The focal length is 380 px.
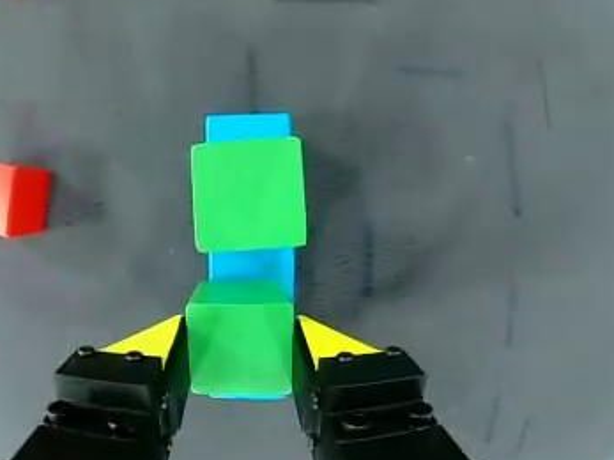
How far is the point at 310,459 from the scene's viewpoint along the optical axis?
16.8 cm

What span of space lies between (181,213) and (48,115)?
0.273 feet

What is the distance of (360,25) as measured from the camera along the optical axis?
0.154 metres

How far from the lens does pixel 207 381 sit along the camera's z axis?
9.9 cm

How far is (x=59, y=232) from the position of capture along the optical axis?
14.6cm

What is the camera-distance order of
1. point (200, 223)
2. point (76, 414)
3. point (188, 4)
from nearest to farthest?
point (76, 414) < point (200, 223) < point (188, 4)

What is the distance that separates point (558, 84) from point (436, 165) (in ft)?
0.336

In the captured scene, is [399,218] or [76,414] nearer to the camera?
[76,414]

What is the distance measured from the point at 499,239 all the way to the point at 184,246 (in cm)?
14.9

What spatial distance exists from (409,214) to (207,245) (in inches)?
3.87

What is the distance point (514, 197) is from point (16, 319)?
0.260 metres

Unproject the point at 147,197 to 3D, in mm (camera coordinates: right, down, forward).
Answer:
(-68, -13, 150)

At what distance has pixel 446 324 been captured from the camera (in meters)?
0.169

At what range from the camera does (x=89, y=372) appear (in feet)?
0.232

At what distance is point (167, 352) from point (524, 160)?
0.181 metres

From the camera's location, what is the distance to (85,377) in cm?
6.9

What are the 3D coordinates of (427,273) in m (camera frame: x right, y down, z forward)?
(0.056, 0.021, 0.166)

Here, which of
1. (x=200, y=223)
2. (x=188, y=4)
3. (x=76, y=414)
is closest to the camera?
(x=76, y=414)

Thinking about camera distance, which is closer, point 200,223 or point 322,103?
point 200,223

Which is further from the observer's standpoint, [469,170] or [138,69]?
[469,170]

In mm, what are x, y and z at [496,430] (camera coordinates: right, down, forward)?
(117, 122, 180)

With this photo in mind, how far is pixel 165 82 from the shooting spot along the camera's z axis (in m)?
0.146

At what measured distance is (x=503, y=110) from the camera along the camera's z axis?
0.543ft
